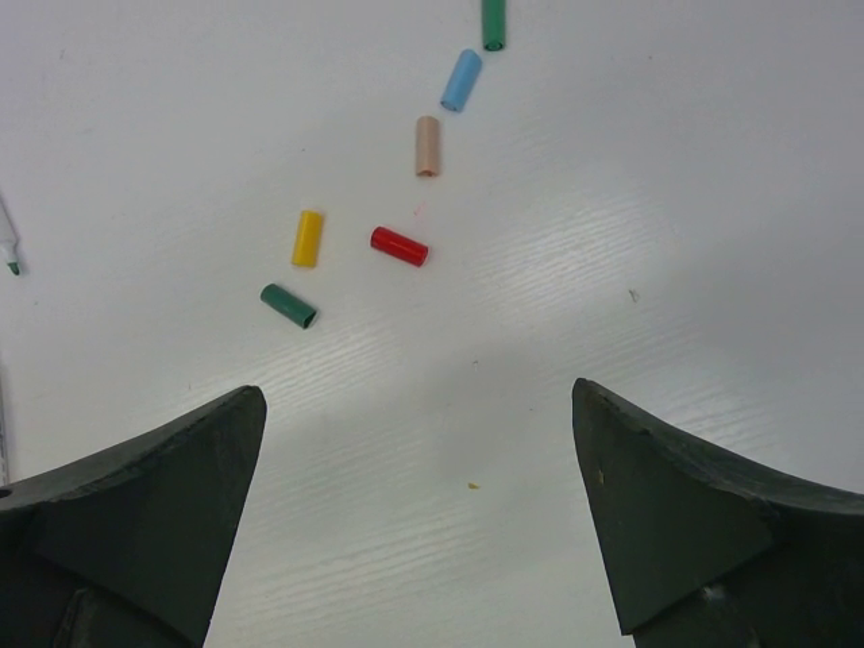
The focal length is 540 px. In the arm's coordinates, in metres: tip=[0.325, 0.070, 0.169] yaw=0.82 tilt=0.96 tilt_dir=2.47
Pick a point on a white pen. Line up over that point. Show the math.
White pen: at (7, 235)
Spot straight below the gripper: (458, 383)
Offset right in the picture ~ -0.267 m
Offset up in the picture ~ 0.091 m
Picture right, in the arm's axes = (cos(yaw), sin(yaw)) = (cos(0.82), sin(0.82)) = (0.682, 0.731)
Picture up, in the arm's axes = (-sin(yaw), cos(yaw)) = (-0.731, 0.682)
Move = offset right * picture right + offset up * picture up = -0.267 * (0.682, 0.731) + 0.091 * (-0.731, 0.682) = (-0.249, -0.133) m
Target = tip + move = (0.325, 0.070) + (-0.249, -0.133) = (0.076, -0.063) m
Length of the move = sqrt((-0.249)**2 + (-0.133)**2) = 0.282 m
Lined up before the move (within 0.02 m)? 0.282 >= 0.02, so no
